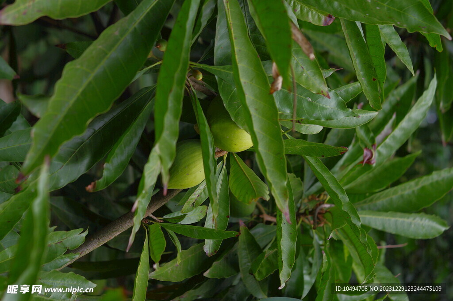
Q1. In this picture, how far from the camera is point 366,76 in cm?
A1. ~43.8 cm

Q2. How far off is the green fruit at 226,129 from whoever took this picture in cm?
A2. ~41.6 cm

Q3. From the camera, how far is the long narrow leaf at 207,155 in cm?
A3. ~37.0 cm

Q4. Can you tell how far the tree branch at 119,226 is from the camera in cm?
A4. ~44.9 cm

Q5. Range to point 32,183 in cm?
A5. ~37.3 cm

Q6. Ranking point 320,220 and point 4,152 by distance from the camera, which comes out farther?
A6. point 320,220

